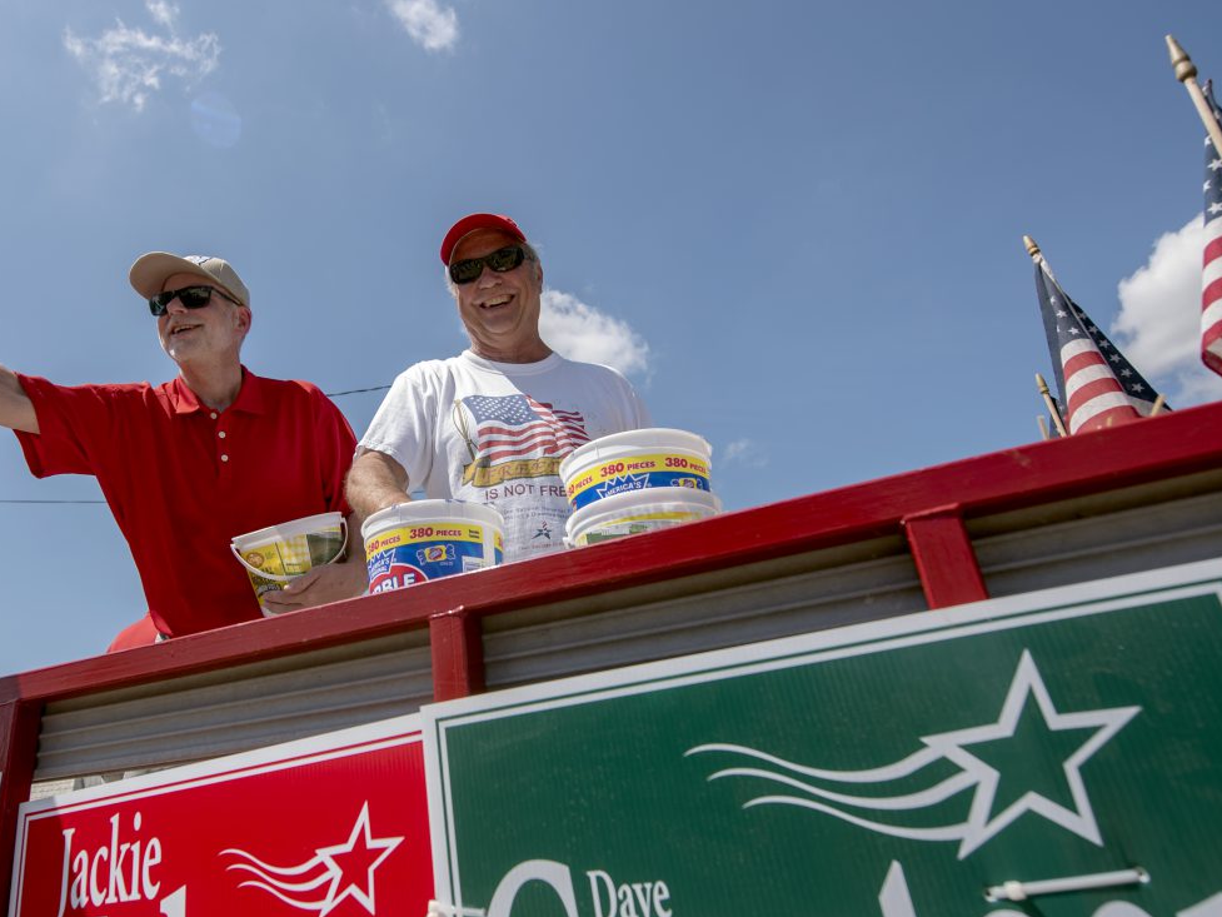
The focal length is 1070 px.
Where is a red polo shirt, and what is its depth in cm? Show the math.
Pixel: (193, 476)
Endpoints: (16, 437), (347, 507)
Size in pixels = √((347 - 16)² + (507 - 437)²) = 338 px
Actual size ≈ 58.6 cm
Distance = focal length · actual size / size in pixels = 1070 · 58.6 / 338 = 185.5 cm
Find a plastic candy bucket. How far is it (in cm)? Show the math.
Pixel: (637, 464)
Endpoints: (562, 476), (709, 454)
Size in pixels = √((709 - 562)² + (476 - 454)²) = 149 px
Actual size ≈ 17.4 cm
Distance = focal length · actual size / size in pixels = 1070 · 17.4 / 149 = 125.0 cm
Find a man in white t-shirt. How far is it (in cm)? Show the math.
Pixel: (492, 400)
Endpoints: (507, 558), (519, 229)
Size in pixels = √((519 - 507)² + (558 - 229)²) = 329 px
Actual size ≈ 55.2 cm
Distance = focal length · actual size / size in pixels = 1070 · 55.2 / 329 = 179.5 cm
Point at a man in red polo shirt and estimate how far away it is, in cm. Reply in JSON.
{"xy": [116, 430], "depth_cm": 187.5}
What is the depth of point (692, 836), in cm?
98.8
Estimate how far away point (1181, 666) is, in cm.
88.1
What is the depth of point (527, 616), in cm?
119.5
